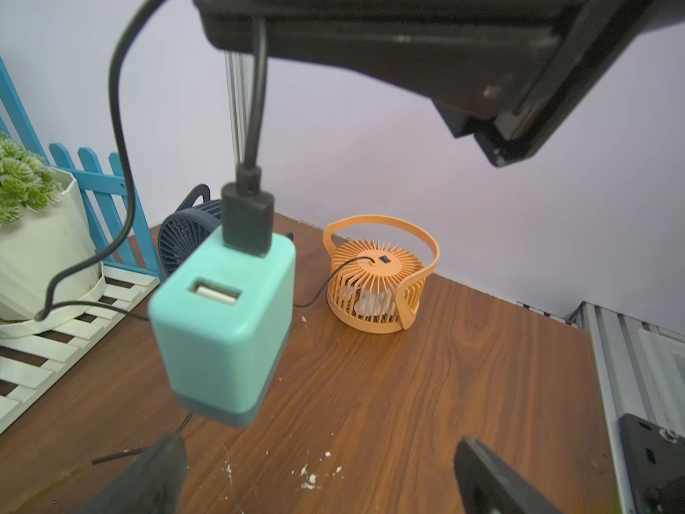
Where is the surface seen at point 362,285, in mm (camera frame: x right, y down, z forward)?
(23, 34, 350)

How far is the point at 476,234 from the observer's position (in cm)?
51.1

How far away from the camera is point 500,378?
1.139 feet

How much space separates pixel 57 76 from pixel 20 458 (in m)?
0.43

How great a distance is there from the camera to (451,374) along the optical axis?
341 mm

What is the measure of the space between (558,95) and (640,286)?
522mm

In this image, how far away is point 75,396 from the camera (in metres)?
0.25

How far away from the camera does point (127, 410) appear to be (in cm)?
25.0

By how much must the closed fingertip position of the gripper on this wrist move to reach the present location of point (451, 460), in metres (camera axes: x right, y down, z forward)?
(0.107, 0.117, 0.171)

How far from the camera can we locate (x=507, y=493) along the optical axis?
0.07m

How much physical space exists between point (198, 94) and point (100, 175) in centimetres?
32.9

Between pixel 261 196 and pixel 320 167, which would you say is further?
pixel 320 167

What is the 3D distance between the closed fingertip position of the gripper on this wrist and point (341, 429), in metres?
0.20

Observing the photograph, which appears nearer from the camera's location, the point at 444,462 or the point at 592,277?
the point at 444,462

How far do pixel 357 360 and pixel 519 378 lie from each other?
0.19 m

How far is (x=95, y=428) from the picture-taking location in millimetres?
233

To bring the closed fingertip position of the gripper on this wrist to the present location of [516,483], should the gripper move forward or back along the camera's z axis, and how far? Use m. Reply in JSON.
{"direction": "back", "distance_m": 0.021}

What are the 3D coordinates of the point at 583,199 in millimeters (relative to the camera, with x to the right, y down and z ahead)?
(330, -73, 438)

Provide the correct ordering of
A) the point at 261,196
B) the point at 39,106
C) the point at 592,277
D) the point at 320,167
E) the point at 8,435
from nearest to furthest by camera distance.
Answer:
the point at 261,196 < the point at 8,435 < the point at 39,106 < the point at 592,277 < the point at 320,167

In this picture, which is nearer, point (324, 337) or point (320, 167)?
point (324, 337)

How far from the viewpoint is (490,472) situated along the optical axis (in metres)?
0.07

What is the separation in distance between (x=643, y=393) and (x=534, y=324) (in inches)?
4.80

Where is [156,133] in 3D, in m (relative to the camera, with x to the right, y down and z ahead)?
(-0.333, -0.204, 0.501)

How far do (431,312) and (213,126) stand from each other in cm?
54.4

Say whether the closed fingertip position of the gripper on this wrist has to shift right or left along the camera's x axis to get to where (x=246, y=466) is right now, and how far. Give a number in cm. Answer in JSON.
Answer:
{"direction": "left", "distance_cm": 7.4}

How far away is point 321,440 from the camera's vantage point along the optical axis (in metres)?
0.26

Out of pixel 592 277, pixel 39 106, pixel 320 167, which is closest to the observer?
pixel 39 106
